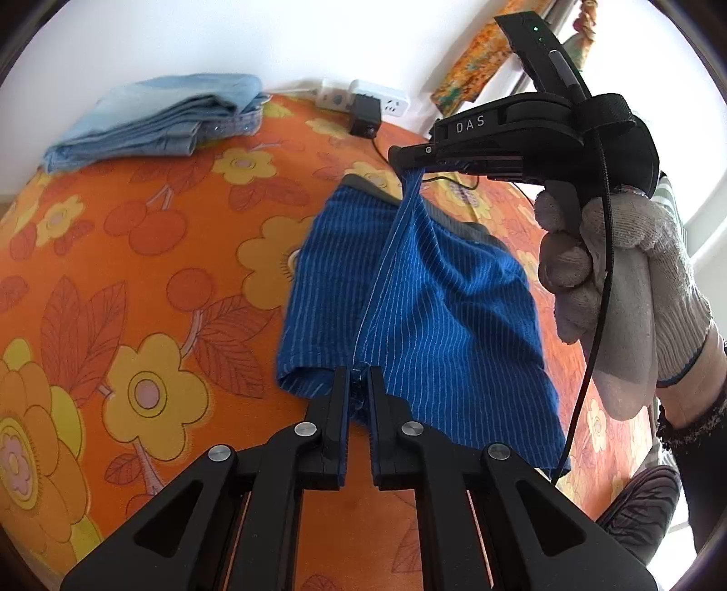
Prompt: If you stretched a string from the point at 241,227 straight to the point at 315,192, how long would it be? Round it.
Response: Measured point to point, the point at 241,227 and the point at 315,192 are 9 cm apart.

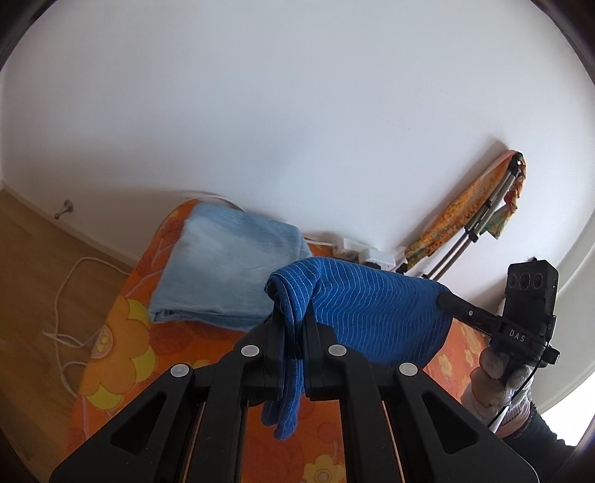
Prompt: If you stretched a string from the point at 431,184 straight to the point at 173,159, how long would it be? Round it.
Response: Measured point to point, the point at 431,184 and the point at 173,159 are 58 cm apart.

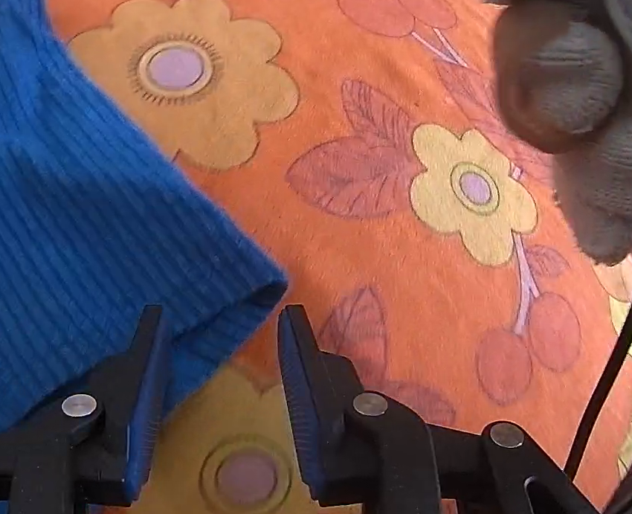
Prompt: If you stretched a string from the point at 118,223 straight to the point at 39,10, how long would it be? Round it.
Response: Measured point to point, the point at 118,223 and the point at 39,10 are 11 cm apart.

